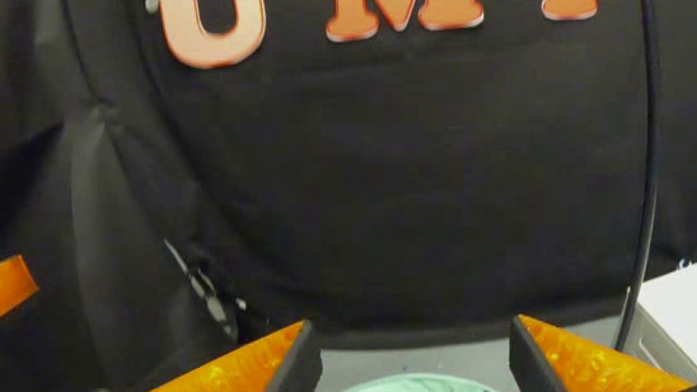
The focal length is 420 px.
i need the depth for point 487,204
about 973 millimeters

For this image, determine the depth of point 649,143.
about 456 millimeters

Tell me the distance from the viewpoint to point 107,115.
about 887 millimeters

What depth does the camera see point 192,21 at?
about 867 millimeters

What is the distance between the camera and point 506,223?
about 985 millimeters

Camera-to-point 553,29 range?
about 844 millimeters

Depth to point 233,255, please.
about 1083 millimeters

Compute the norm of the vector from point 192,21 to point 107,115.
about 343 millimeters

